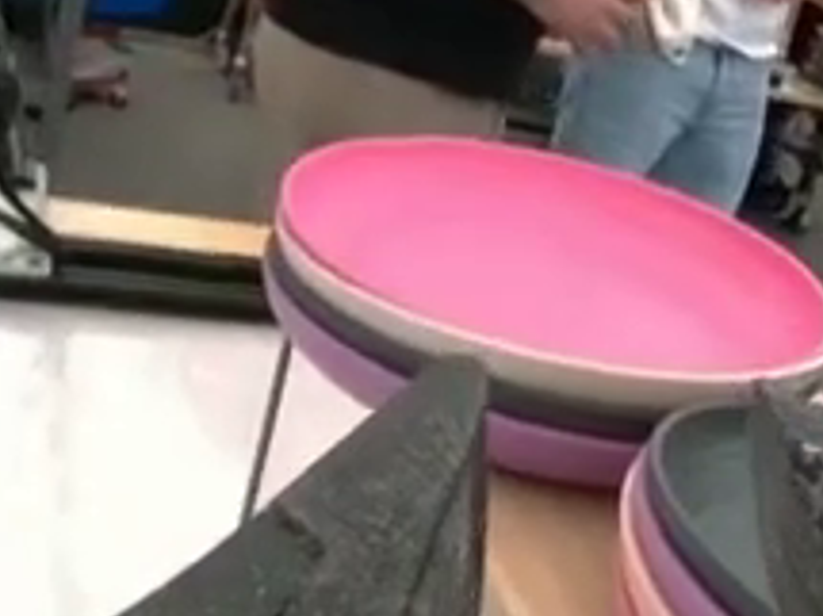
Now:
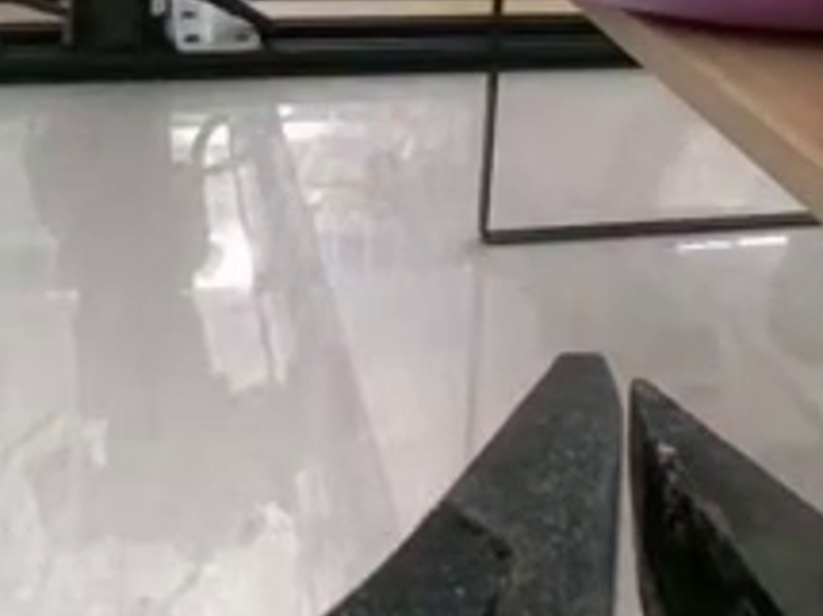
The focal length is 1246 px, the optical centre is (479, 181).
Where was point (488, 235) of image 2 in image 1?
hidden
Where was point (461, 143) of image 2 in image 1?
[242, 411]
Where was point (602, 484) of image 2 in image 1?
on the gripper
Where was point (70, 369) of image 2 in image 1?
out of view
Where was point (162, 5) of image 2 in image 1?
out of view
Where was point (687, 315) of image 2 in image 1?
out of view
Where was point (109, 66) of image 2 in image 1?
out of view
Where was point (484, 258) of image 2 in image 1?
hidden
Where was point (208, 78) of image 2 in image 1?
out of view
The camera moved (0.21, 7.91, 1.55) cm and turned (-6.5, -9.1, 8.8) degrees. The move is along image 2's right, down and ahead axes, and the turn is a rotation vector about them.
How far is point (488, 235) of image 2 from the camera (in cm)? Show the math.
Same point in image 1: hidden, so can't triangulate
Estimated depth ≈ 57.8 cm
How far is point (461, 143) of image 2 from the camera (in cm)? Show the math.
Same point in image 1: (242, 411)
Lens distortion: small
Corrected for the turn = (242, 411) rotated by (6.5, 9.1, -8.8) degrees = (470, 283)
Disparity in y = 283 - 143 = 140 px
Pixels from centre = 283 - 181 = 102 px
Depth = (focal length * move down - pixels from centre * move ahead) / disparity = (1246 * 7.91 - 102 * 1.55) / 140 = (9855.86 - 158.1) / 140 = 9697.76 / 140 = 69.3 cm
